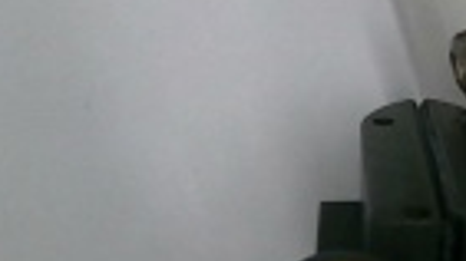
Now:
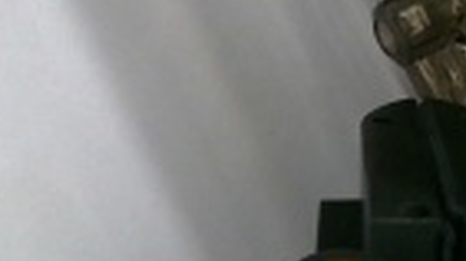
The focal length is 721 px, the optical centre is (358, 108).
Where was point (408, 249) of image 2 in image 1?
on the gripper
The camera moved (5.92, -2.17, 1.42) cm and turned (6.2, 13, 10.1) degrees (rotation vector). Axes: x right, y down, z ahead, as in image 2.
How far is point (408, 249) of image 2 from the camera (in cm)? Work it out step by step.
Match in image 1: it moves with the camera, so can't triangulate
Depth by eye ≈ 7.4 cm
